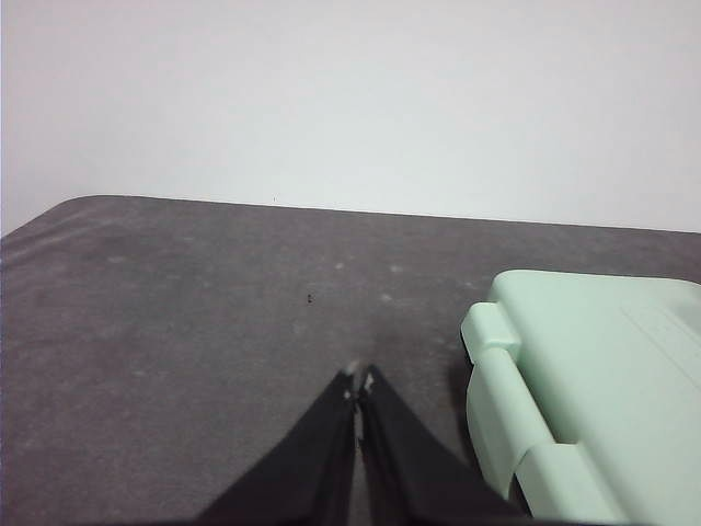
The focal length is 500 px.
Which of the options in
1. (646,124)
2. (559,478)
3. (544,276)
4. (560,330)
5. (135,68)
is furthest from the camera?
(646,124)

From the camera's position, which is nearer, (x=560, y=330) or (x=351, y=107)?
(x=560, y=330)

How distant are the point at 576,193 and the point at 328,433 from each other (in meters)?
0.73

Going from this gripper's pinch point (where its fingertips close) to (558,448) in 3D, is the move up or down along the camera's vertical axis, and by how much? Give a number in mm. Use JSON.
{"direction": "down", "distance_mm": 50}

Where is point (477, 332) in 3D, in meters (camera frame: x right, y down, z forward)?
(0.072, 0.042, 0.303)

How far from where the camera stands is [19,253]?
0.52 m

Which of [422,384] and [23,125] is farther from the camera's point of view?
[23,125]

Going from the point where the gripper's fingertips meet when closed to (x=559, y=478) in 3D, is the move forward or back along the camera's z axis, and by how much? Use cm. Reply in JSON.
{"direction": "forward", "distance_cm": 7.7}

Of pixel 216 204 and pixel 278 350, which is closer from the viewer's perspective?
pixel 278 350

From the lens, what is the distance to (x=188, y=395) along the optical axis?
1.120 feet

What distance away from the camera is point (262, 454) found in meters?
0.30

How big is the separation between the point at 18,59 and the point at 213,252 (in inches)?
14.58

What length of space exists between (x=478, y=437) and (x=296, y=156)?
505 mm

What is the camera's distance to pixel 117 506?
0.26 meters

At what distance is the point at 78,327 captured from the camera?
0.41m

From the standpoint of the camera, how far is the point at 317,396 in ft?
1.15

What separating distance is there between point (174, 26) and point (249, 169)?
0.639 ft

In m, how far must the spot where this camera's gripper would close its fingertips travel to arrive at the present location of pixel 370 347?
0.29

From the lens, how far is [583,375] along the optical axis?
0.25 metres

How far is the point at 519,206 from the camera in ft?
2.43

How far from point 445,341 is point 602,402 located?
20.1 cm

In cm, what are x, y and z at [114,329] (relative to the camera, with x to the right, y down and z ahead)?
(-19.8, 5.3, 40.6)

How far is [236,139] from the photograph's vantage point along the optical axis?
0.68m

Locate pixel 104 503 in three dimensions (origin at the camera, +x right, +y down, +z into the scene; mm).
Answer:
(-132, 125, 260)

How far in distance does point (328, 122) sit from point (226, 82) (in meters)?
0.14

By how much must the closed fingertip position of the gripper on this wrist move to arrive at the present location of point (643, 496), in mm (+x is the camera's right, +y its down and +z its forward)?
(104, 56, 60)

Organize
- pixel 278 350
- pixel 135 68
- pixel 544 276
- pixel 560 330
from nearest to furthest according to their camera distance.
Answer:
pixel 560 330
pixel 544 276
pixel 278 350
pixel 135 68
